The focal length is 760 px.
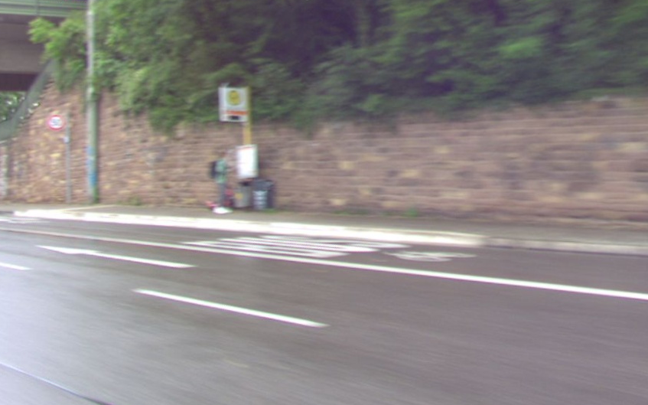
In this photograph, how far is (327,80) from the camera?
1997 centimetres

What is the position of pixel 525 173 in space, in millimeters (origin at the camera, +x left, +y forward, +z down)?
(-4173, 15402, -555)

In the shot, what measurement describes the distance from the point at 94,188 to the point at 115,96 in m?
3.34

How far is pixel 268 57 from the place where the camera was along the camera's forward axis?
2241cm

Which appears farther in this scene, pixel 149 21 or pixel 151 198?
pixel 151 198

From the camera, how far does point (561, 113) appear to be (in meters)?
14.8

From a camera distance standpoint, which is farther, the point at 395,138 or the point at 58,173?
the point at 58,173

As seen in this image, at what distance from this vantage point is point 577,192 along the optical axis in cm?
1446

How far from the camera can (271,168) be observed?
71.6 feet

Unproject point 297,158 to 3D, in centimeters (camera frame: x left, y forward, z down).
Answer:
(65, 2095, -116)

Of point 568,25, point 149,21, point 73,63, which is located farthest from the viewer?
point 73,63

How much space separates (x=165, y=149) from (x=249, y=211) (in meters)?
6.89

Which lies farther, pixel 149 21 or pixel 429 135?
pixel 149 21

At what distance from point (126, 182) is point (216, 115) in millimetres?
5667

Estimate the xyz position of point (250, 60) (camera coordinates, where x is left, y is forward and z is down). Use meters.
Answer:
(2.12, 23.21, -4.09)

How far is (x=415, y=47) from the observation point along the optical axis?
17.0 m

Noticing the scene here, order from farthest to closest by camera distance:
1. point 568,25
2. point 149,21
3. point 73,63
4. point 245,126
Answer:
point 73,63 > point 149,21 > point 245,126 > point 568,25

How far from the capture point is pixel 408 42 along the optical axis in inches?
652

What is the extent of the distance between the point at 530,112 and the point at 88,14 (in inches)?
1009

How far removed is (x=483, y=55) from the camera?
52.6ft

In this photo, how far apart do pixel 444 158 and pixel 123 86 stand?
48.6 feet

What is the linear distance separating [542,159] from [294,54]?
34.7 feet

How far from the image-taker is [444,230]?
13.9m
